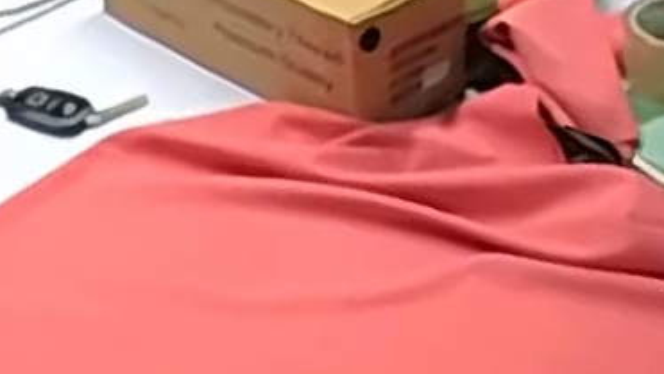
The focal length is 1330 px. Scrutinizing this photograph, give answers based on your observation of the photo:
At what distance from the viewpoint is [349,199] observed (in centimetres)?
95.3

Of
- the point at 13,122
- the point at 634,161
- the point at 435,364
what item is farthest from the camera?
the point at 13,122

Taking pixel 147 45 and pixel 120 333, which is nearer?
pixel 120 333

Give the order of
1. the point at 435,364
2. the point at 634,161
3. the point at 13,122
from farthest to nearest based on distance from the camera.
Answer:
the point at 13,122 → the point at 634,161 → the point at 435,364

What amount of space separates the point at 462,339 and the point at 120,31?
19.91 inches

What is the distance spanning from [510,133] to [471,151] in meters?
0.032

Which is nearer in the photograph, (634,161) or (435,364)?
(435,364)

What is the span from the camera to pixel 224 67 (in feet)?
3.667

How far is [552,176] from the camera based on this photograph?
3.091 feet

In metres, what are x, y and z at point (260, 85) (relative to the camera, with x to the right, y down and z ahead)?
(-0.058, -0.084, 1.092)

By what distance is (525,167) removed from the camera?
3.151 ft

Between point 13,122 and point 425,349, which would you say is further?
point 13,122

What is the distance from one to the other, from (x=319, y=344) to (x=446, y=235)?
0.128 meters

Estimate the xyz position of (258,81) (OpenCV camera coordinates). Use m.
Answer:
(-0.060, -0.086, 1.090)

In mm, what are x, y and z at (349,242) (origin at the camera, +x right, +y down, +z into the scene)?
(13, 39, 935)

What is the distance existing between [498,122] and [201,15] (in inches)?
10.86

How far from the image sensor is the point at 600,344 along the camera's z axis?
2.737 feet

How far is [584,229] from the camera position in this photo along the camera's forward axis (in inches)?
35.43

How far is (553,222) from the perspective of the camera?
3.005 ft

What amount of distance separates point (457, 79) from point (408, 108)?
4.5cm

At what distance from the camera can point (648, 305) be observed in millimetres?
857

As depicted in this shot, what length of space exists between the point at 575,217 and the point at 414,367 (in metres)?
0.164

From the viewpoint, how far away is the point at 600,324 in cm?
84.9
